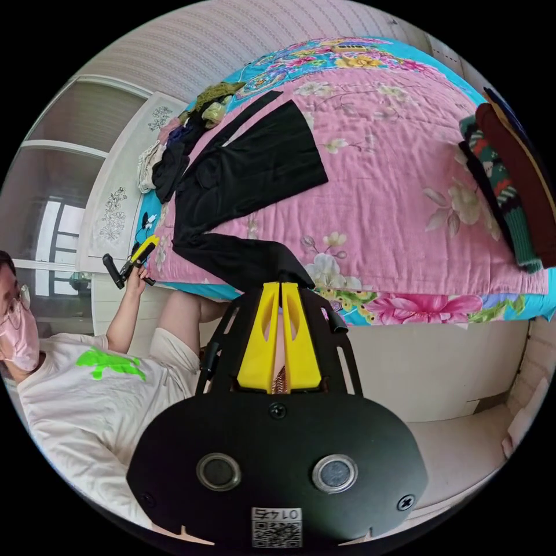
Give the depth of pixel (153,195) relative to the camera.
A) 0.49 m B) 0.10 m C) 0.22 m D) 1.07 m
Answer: D
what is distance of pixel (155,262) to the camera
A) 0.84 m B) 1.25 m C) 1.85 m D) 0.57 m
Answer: A
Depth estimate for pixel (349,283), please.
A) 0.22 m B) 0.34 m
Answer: B
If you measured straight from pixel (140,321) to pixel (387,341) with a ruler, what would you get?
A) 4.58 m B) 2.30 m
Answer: B
